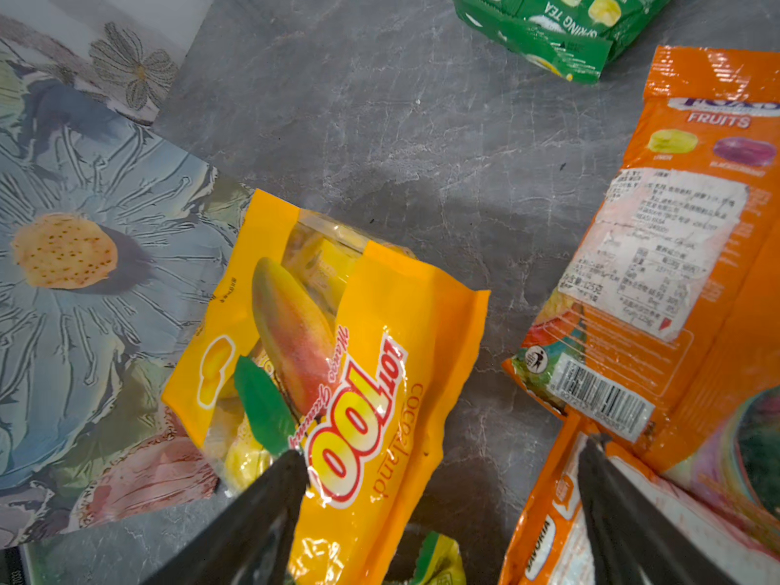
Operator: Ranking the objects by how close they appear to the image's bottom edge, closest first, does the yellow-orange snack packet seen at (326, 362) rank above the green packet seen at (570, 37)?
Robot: yes
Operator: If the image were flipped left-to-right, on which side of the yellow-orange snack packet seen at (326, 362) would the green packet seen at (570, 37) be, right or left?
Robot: left
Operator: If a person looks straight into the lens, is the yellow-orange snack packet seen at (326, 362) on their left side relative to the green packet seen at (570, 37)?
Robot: no
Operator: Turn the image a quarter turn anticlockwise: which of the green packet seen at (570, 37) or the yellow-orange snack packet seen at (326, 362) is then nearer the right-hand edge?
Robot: the yellow-orange snack packet
